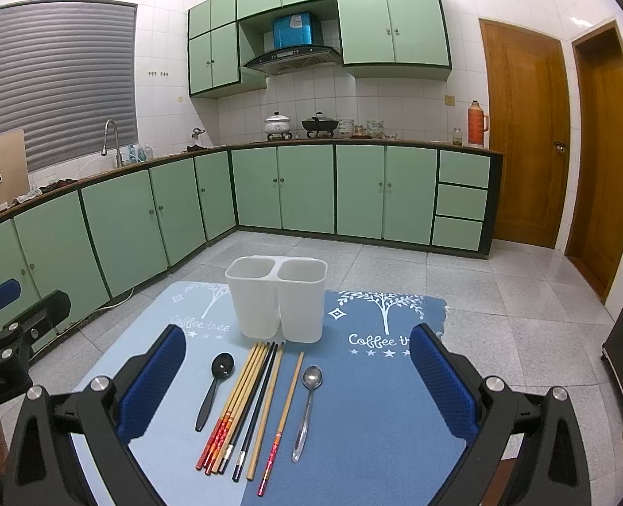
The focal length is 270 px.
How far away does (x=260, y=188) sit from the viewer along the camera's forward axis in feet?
7.19

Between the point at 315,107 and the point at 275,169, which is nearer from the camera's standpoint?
the point at 275,169

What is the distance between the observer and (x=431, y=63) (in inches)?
54.40

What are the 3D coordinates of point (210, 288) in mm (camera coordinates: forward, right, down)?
(581, -226, 80)

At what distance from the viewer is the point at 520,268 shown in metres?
1.58

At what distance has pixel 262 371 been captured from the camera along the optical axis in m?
0.37

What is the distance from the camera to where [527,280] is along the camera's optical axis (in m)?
1.42

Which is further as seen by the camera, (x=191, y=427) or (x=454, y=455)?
(x=191, y=427)

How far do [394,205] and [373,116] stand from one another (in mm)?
874

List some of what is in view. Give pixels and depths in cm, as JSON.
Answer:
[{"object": "mat", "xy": [364, 427], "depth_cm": 28.1}]

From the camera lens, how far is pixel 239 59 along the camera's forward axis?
1862 mm

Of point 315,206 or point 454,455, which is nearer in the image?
point 454,455

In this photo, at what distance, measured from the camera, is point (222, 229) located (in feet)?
7.31

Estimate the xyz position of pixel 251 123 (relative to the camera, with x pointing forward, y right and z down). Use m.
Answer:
(2.523, -0.608, -1.337)

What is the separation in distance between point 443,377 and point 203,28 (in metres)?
2.98

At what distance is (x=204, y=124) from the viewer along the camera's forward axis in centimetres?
245.4

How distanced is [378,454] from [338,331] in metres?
0.23

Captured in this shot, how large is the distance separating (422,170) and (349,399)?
168.0cm
